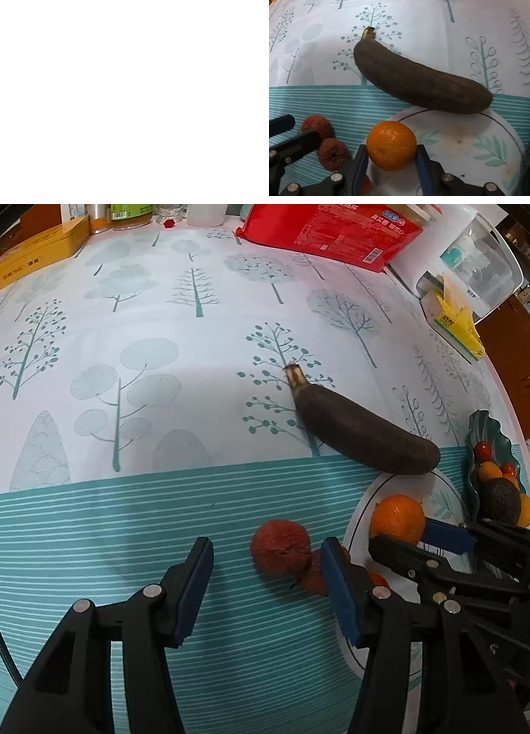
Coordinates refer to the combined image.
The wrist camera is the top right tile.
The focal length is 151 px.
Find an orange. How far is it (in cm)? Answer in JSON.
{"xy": [391, 145], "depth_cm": 10.2}
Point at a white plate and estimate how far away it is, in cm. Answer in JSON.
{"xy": [484, 161], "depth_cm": 11.3}
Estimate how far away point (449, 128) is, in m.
0.13
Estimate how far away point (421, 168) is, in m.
0.10
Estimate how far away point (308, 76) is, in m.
0.17
